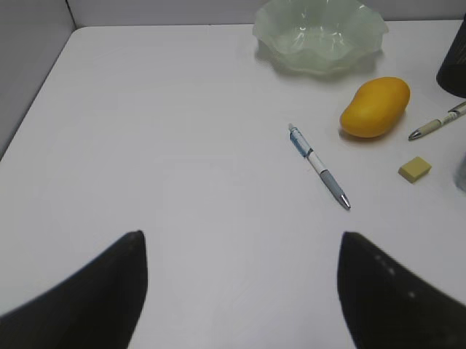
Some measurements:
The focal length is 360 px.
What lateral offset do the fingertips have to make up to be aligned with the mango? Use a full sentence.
Measured left/right from the fingertips, the mango sits 180 mm to the right.
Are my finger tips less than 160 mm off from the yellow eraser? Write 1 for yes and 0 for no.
0
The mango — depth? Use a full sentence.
In this image, the depth of the mango is roughly 456 mm.
